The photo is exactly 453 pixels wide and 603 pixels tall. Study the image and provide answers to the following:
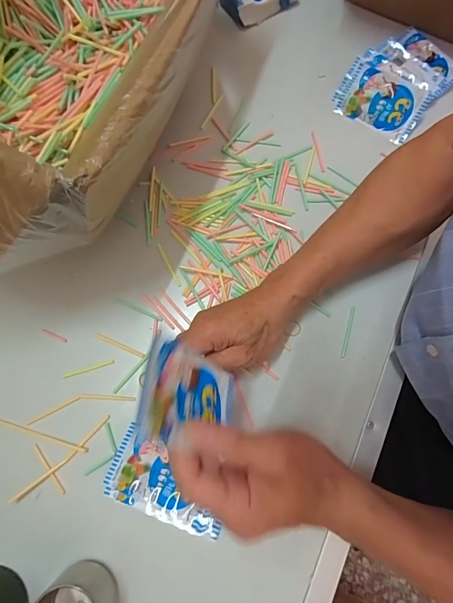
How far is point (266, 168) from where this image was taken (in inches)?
17.28

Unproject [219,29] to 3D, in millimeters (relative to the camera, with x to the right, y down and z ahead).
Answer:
(-11, -432, 544)

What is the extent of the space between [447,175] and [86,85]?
362 millimetres

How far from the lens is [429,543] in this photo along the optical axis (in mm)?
239

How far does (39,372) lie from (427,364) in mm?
408

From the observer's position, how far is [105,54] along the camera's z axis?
0.362 m

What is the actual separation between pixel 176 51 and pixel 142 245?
8.17 inches

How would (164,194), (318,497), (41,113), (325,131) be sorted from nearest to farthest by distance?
(318,497) → (41,113) → (164,194) → (325,131)

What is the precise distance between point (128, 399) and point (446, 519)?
0.999 ft

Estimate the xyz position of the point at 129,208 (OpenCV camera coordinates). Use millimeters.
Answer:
(-124, -118, 438)

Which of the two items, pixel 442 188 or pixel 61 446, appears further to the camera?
pixel 61 446

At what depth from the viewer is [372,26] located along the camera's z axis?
0.541 metres

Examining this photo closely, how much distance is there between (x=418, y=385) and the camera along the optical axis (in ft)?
1.140

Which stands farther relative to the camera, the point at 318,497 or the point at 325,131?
the point at 325,131

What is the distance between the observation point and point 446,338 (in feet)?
0.929

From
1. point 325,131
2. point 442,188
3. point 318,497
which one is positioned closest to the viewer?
point 318,497

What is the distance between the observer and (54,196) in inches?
9.07

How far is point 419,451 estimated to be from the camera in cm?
40.0

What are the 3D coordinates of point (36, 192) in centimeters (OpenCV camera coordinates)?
(-12.4, -7.1, 22.3)

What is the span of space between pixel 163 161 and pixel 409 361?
1.244 ft

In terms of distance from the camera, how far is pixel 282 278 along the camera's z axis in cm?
34.3

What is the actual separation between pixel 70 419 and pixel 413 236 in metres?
0.410

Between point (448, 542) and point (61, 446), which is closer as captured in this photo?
point (448, 542)
